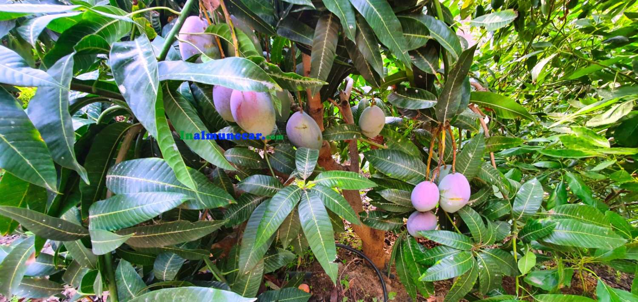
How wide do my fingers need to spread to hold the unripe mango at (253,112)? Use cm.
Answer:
8.0 centimetres.
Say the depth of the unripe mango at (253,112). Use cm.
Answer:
56.2 centimetres.
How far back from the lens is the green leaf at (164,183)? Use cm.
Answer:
52.5 centimetres.
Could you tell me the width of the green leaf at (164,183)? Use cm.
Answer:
5.2 centimetres.
